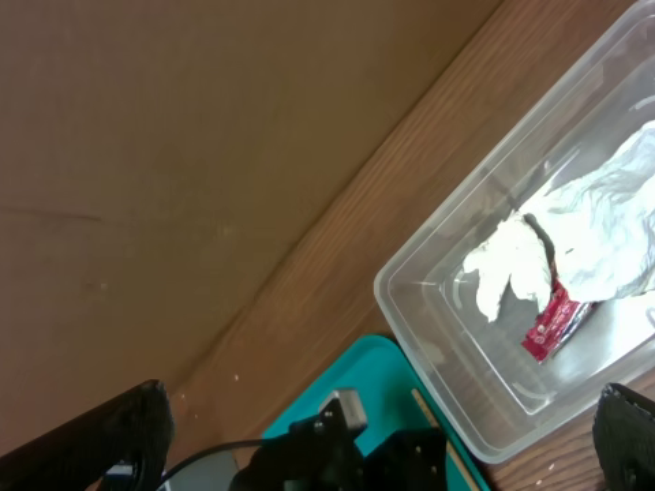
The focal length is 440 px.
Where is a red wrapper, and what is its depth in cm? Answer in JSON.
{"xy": [565, 313], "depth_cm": 37.3}
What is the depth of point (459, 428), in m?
0.402
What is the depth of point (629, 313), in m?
0.373
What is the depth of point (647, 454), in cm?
7.7
